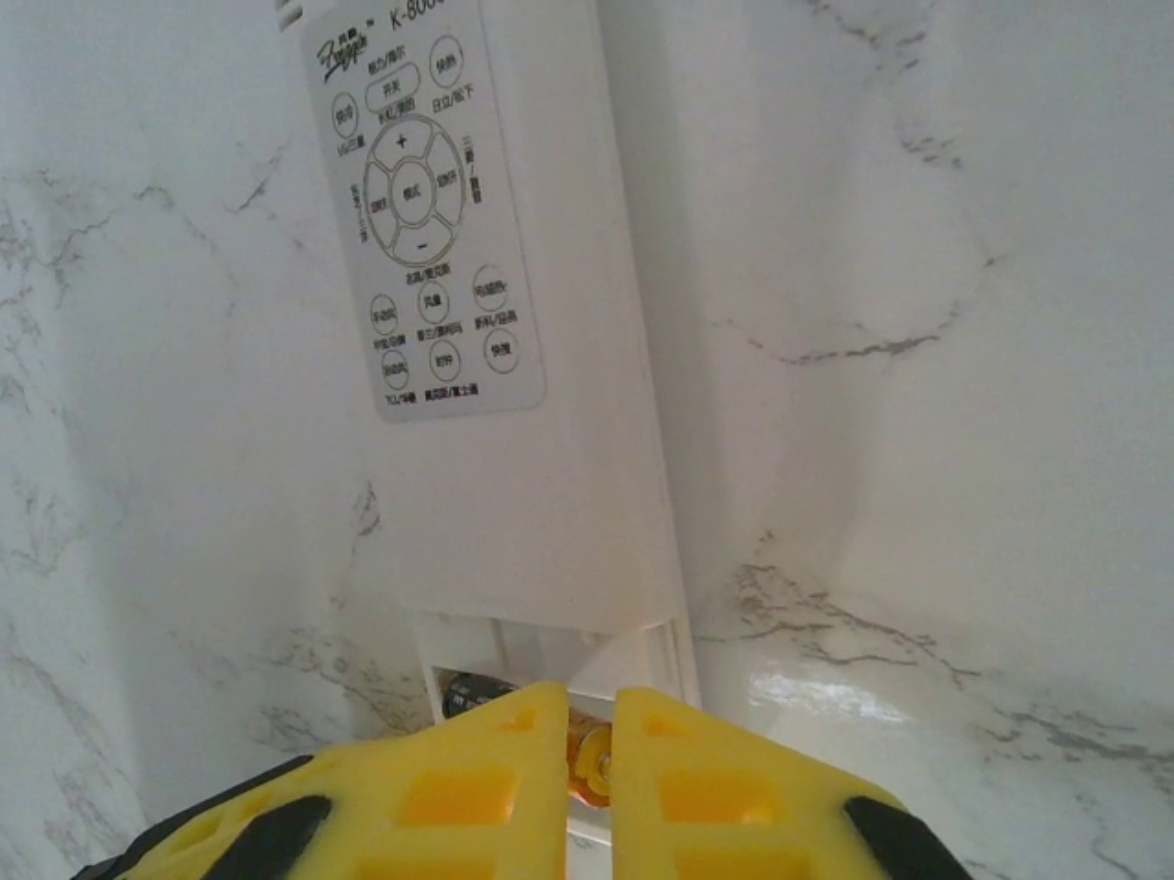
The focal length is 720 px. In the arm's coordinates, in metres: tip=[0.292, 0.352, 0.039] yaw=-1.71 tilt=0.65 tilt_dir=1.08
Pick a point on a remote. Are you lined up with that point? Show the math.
Remote: pixel (553, 497)
Going straight down, the gripper lands at: (662, 665)
Error right in the picture ≈ -0.010 m
Error up in the picture ≈ 0.027 m
Picture right, in the arm's axes = (cos(yaw), sin(yaw)) = (cos(-1.71), sin(-1.71)) = (-0.139, -0.990)
Picture up, in the arm's axes = (-sin(yaw), cos(yaw)) = (0.990, -0.139)
Move = error right · picture right + error up · picture up = -0.010 · (-0.139, -0.990) + 0.027 · (0.990, -0.139) = (0.028, 0.006) m
Target = tip + move = (0.292, 0.352) + (0.028, 0.006) = (0.320, 0.358) m
Distance to move = √(0.028² + 0.006²) = 0.029 m
Lined up (within 0.02 m)? 0.029 ≥ 0.02, so no
